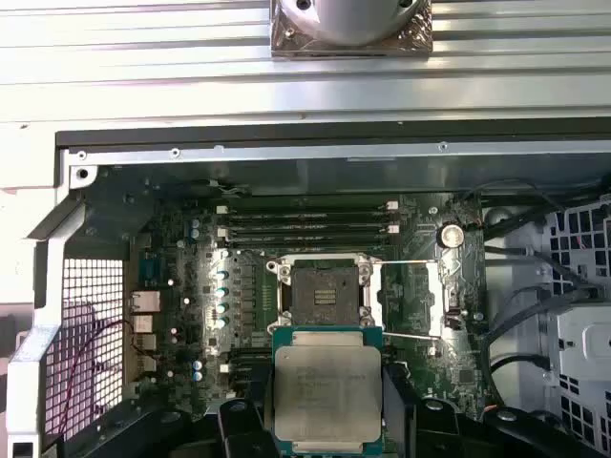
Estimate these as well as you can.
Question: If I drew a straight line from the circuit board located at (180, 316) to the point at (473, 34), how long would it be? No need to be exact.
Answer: 0.39 m.

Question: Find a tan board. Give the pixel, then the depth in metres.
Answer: No tan board in view, so I can't say.

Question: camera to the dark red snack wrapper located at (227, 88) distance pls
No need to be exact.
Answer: The camera can't see the dark red snack wrapper from here.

